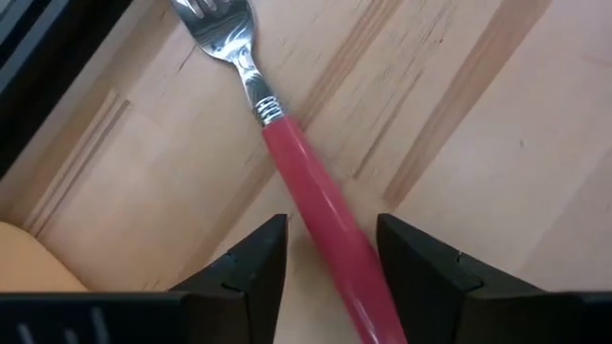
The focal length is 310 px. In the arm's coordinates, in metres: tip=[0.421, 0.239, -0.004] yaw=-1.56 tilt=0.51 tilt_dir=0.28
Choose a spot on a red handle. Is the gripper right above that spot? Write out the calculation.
Red handle: at (330, 234)
Going straight down, the gripper lands at: (336, 228)
Offset right in the picture ≈ -0.002 m
Offset up in the picture ≈ -0.002 m
Picture right, in the arm's axes = (cos(yaw), sin(yaw)) = (cos(-1.56), sin(-1.56)) = (0.011, -1.000)
Picture up, in the arm's axes = (-sin(yaw), cos(yaw)) = (1.000, 0.011)
Move = offset right × picture right + offset up × picture up = -0.002 × (0.011, -1.000) + (-0.002) × (1.000, 0.011) = (-0.002, 0.002) m
Goal = tip + move = (0.421, 0.239) + (-0.002, 0.002) = (0.419, 0.241) m
Length of the move = √((-0.002)² + 0.002²) = 0.003 m
Lined up (within 0.02 m)? 0.003 < 0.02, so yes
